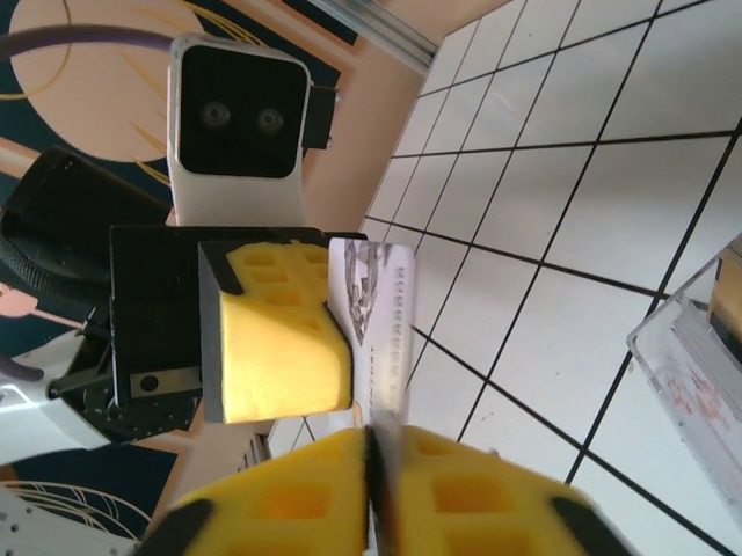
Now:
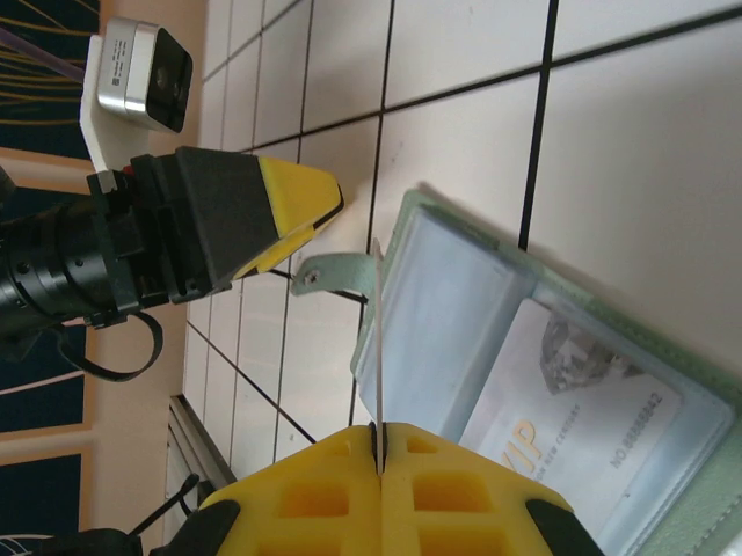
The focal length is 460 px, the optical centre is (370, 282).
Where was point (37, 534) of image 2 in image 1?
[129, 503]
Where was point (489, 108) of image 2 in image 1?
[547, 444]
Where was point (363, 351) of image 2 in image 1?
hidden
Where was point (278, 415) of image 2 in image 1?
hidden
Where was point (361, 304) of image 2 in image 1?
hidden
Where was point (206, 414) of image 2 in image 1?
hidden
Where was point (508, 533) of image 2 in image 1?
on the gripper
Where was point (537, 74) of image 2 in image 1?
[577, 450]
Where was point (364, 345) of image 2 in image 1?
hidden
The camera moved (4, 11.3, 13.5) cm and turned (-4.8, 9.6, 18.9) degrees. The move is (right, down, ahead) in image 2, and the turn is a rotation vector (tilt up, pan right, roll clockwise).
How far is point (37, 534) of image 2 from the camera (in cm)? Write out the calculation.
Match in image 1: (129, 503)
Lens distortion: small
Without the rotation = (129, 503) rotated by (4.8, -9.6, -18.9) degrees = (123, 557)
Disparity in x = 123 - 37 = 86 px
Pixels from centre = 123 - 370 = -247 px
Depth = (focal length * move right - pixels from centre * move ahead) / disparity = (460 * 4 - (-247) * 13.5) / 86 = (1840 - (-3334.5)) / 86 = 5174.5 / 86 = 60.2 cm
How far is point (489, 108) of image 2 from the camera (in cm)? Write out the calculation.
Match in image 1: (547, 444)
Lens distortion: small
Without the rotation = (547, 444) rotated by (4.8, -9.6, -18.9) degrees = (495, 346)
Disparity in y = 346 - 108 = 238 px
Pixels from centre = 346 - 282 = 64 px
Depth = (focal length * move down - pixels from centre * move ahead) / disparity = (460 * 11.3 - 64 * 13.5) / 238 = (5198 - 864) / 238 = 4334 / 238 = 18.2 cm
